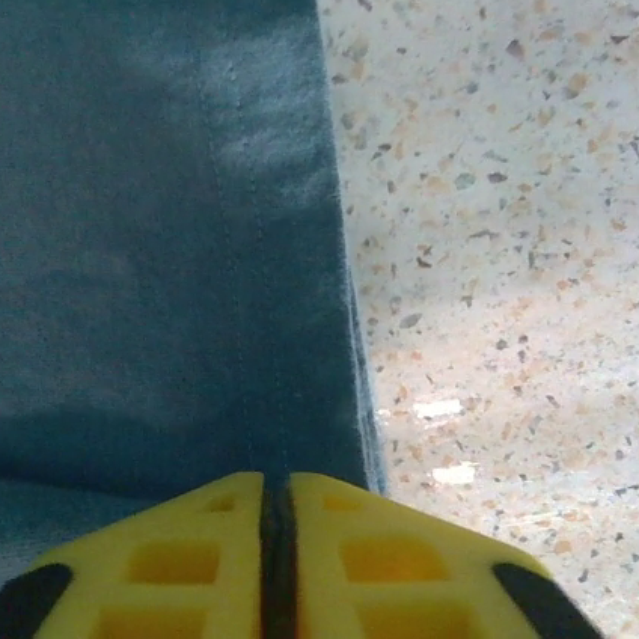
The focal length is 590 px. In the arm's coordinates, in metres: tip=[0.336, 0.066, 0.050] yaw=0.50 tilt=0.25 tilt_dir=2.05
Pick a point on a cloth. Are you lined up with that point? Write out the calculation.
Cloth: pixel (71, 308)
Where the gripper would land: (276, 415)
Error right in the image ≈ -0.042 m
Error up in the image ≈ 0.024 m
Image right, in the arm's axes = (cos(yaw), sin(yaw)) = (cos(0.50), sin(0.50)) = (0.878, 0.479)
Image up, in the arm's axes = (-sin(yaw), cos(yaw)) = (-0.479, 0.878)
Move = error right × image right + error up × image up = -0.042 × (0.878, 0.479) + 0.024 × (-0.479, 0.878) = (-0.048, 0.001) m
Target = tip + move = (0.336, 0.066) + (-0.048, 0.001) = (0.288, 0.067) m
Length of the move = √((-0.048)² + 0.001²) = 0.048 m
Lined up (within 0.02 m)? 0.048 ≥ 0.02, so no
